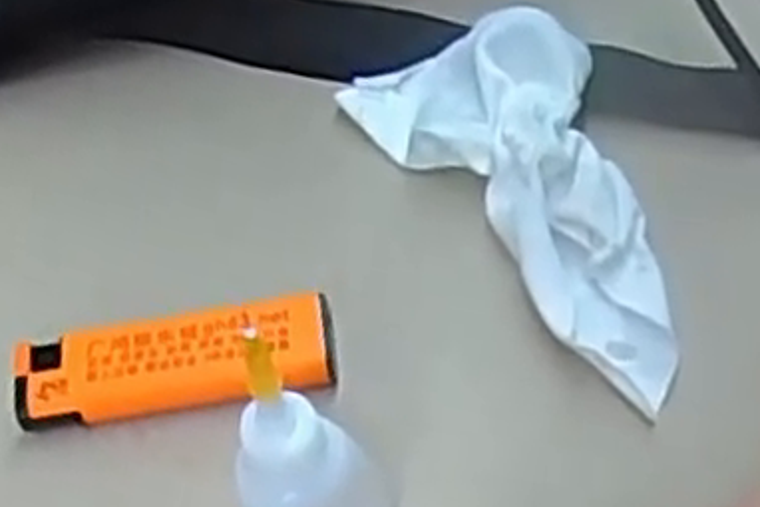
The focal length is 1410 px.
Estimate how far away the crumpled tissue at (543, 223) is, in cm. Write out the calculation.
Opposite edges: (345, 86), (657, 416)
True size ≈ 12.2 cm
Size in pixels = √((657 − 345)² + (416 − 86)²) = 454 px
Distance from the camera = focal length × true size / size in pixels = 1410 × 12.2 / 454 = 37.9 cm
